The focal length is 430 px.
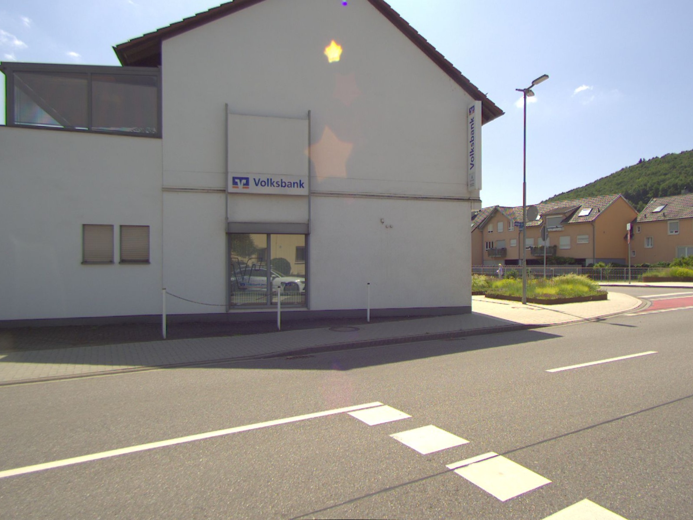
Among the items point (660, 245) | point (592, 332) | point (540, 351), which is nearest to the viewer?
point (540, 351)

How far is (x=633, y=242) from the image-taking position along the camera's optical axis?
172 ft

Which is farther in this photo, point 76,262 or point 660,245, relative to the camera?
point 660,245

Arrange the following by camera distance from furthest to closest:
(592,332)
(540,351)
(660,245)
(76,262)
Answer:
(660,245), (76,262), (592,332), (540,351)

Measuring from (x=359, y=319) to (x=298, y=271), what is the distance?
239 centimetres

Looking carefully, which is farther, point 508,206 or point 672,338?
point 508,206

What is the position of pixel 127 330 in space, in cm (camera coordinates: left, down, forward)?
(495, 153, 963)

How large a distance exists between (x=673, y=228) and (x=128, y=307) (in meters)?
57.3

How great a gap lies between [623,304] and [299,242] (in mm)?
11720

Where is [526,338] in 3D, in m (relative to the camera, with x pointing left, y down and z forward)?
(-3.77, 1.57, 8.88)

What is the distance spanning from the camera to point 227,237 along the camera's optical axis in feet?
36.7

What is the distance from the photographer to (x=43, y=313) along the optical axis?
33.2 ft

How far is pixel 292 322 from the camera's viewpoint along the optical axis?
35.2ft

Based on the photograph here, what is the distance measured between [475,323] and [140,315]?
27.1 ft

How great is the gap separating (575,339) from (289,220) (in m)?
7.34

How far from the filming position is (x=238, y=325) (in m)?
10.5

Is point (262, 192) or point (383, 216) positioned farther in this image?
point (383, 216)

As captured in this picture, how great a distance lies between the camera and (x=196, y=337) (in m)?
8.73

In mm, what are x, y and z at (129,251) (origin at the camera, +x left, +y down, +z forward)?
(5407, -209, 10673)

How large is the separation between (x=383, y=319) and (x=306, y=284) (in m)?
2.26

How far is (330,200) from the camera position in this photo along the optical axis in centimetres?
1185

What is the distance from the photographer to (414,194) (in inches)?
491

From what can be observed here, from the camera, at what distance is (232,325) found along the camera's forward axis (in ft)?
34.2
